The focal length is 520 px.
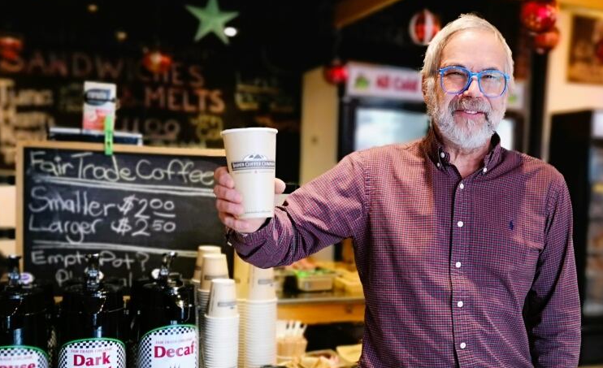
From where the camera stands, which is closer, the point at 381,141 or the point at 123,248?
the point at 123,248

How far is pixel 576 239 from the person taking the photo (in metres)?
5.34

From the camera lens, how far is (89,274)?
1513 millimetres

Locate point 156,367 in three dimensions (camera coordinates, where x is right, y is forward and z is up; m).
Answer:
(-0.42, 1.47, -0.53)

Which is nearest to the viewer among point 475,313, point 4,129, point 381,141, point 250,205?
point 250,205

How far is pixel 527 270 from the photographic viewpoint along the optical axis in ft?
5.17

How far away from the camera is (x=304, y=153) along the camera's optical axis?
587 centimetres

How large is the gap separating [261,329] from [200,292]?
271 mm

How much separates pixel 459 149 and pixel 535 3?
1.98 meters

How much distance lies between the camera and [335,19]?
5.34m

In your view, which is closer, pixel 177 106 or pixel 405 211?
pixel 405 211

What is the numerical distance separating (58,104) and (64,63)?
402 mm

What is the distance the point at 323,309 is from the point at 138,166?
1260 millimetres

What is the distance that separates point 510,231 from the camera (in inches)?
61.5

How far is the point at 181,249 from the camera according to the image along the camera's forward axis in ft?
7.26

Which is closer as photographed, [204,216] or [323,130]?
[204,216]

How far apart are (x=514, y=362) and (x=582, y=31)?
18.5 ft

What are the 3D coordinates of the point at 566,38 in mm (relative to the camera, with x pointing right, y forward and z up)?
(3061, 5997, 1679)

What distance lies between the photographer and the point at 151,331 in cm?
148

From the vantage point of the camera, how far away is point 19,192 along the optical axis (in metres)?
2.07

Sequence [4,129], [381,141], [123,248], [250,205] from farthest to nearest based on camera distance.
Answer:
[381,141] > [4,129] > [123,248] > [250,205]

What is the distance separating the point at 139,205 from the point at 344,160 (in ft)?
3.20

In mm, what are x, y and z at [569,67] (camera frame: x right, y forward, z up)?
(3106, 6027, 1348)
